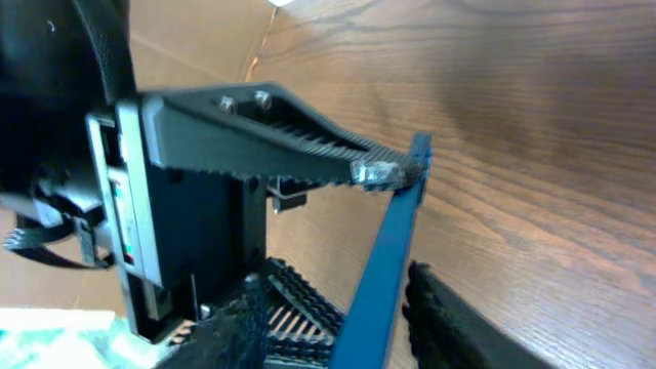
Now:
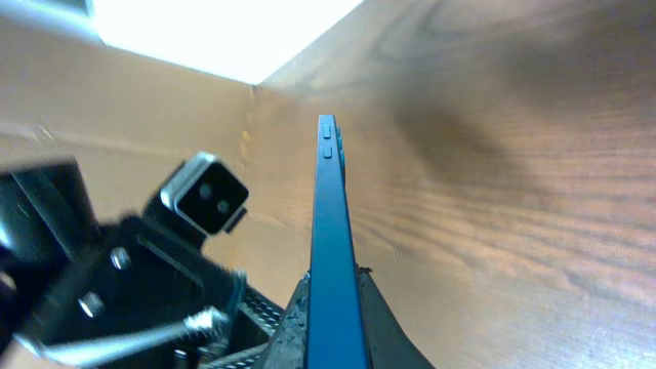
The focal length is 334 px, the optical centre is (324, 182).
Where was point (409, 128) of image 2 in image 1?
[471, 87]
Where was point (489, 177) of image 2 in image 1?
[563, 158]
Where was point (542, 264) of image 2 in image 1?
[608, 261]
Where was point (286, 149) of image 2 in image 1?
[303, 84]
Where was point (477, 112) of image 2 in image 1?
[567, 84]
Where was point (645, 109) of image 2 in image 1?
out of view
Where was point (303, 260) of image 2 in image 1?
hidden
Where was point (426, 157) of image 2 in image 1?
[486, 122]
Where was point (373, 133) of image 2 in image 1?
[421, 85]
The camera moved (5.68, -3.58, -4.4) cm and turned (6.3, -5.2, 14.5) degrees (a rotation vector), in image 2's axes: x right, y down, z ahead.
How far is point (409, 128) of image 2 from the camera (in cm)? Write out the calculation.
Match in image 1: (471, 87)
Lens distortion: small
With the camera's turn undone = (471, 87) rotated by (-6.3, 5.2, -14.5) degrees = (478, 85)
Disparity in x = 478 - 409 = 69 px
Pixels from centre = 478 - 324 = 154 px
Depth = (focal length · move right - pixels from centre · move ahead) / disparity = (334 · 5.68 - 154 · (-4.4)) / 69 = (1897.12 - (-677.6)) / 69 = 2574.72 / 69 = 37.3 cm
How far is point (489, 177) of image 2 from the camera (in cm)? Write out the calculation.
Match in image 1: (563, 158)
Lens distortion: small
With the camera's turn undone = (563, 158) rotated by (-6.3, 5.2, -14.5) degrees = (598, 127)
Disparity in x = 598 - 489 = 109 px
Pixels from centre = 598 - 324 = 274 px
Depth = (focal length · move right - pixels from centre · move ahead) / disparity = (334 · 5.68 - 274 · (-4.4)) / 109 = (1897.12 - (-1205.6)) / 109 = 3102.72 / 109 = 28.5 cm
